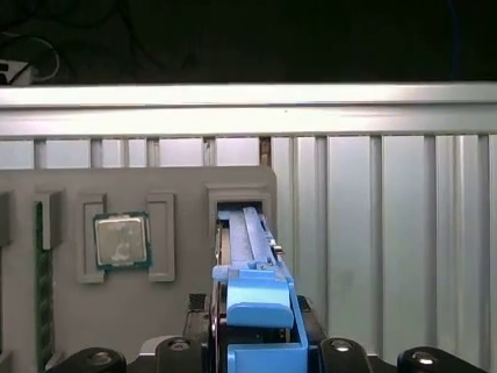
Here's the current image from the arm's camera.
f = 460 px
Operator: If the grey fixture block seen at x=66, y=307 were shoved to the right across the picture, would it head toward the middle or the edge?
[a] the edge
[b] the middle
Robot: [b] the middle
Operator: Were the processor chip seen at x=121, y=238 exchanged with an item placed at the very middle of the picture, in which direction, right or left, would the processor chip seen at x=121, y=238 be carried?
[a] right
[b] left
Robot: [a] right
